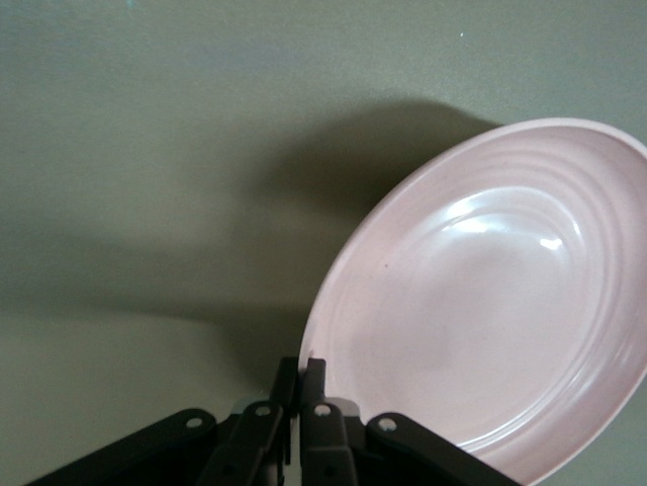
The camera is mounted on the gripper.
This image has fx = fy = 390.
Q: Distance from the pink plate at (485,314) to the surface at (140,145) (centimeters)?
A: The straight-line distance between the surface at (140,145) and the pink plate at (485,314) is 18.0 cm.
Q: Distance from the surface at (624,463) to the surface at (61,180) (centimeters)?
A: The straight-line distance between the surface at (61,180) and the surface at (624,463) is 42.5 cm.
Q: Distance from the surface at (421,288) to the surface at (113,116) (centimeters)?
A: The straight-line distance between the surface at (113,116) and the surface at (421,288) is 15.2 cm.
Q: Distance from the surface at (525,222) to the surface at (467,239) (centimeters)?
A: The straight-line distance between the surface at (467,239) and the surface at (525,222) is 2.8 cm.
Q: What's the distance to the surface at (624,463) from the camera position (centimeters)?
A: The estimated depth of the surface at (624,463) from the camera is 30.9 cm.
